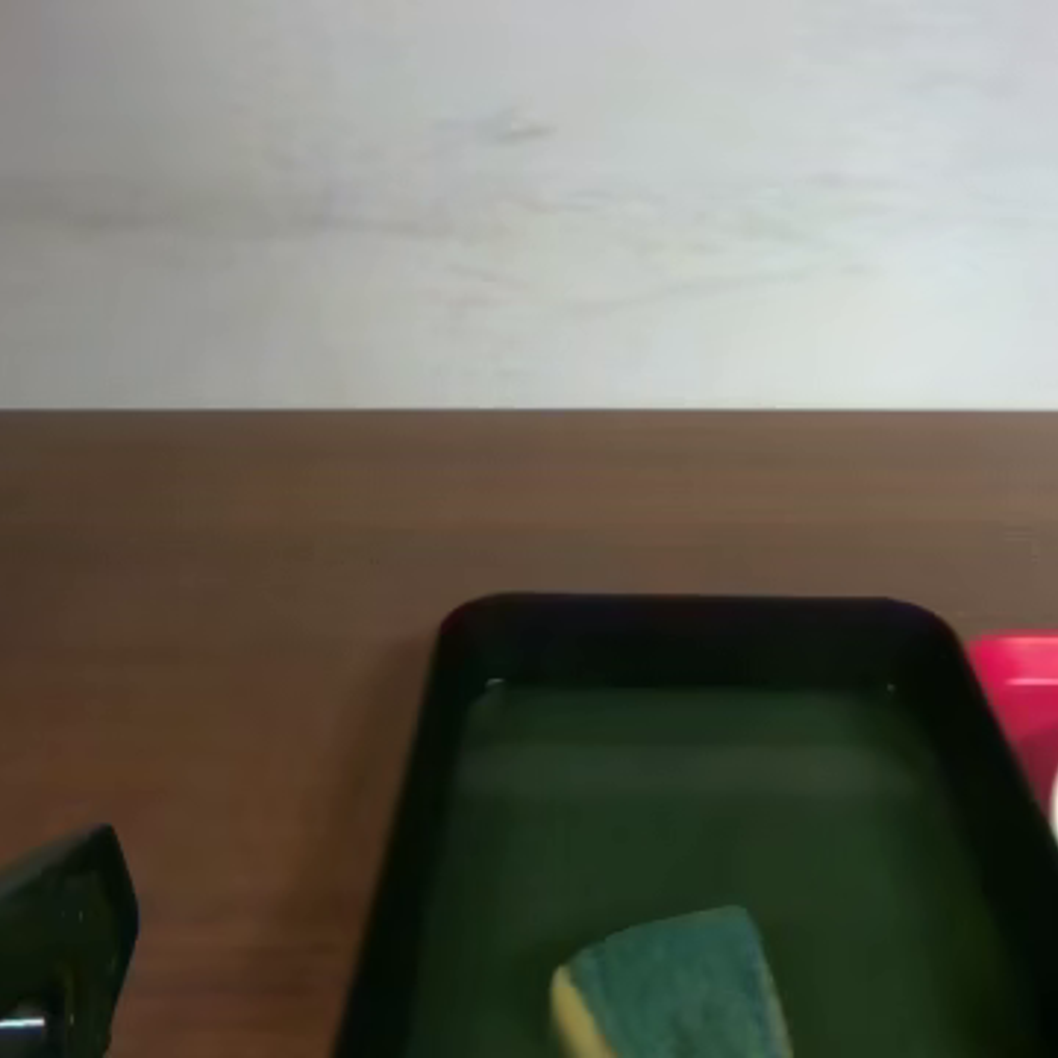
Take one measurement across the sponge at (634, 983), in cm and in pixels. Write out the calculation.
True size ~ 5.4 cm
Edges: (553, 983), (771, 983)
Apparent size = 771 - 553 = 218 px
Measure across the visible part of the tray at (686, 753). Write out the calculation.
True size ~ 19.1 cm
Edges: (395, 827), (1047, 827)
Apparent size = 1047 - 395 = 652 px
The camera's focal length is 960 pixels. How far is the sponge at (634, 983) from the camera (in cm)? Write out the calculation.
Depth = focal length * true size / apparent size = 960 * 5.4 / 218 = 23.8 cm
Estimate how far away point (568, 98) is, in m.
0.54
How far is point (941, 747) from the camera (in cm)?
33.7
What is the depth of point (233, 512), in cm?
50.3
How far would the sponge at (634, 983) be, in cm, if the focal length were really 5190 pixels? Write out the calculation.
Depth = focal length * true size / apparent size = 5190 * 5.4 / 218 = 128.6 cm
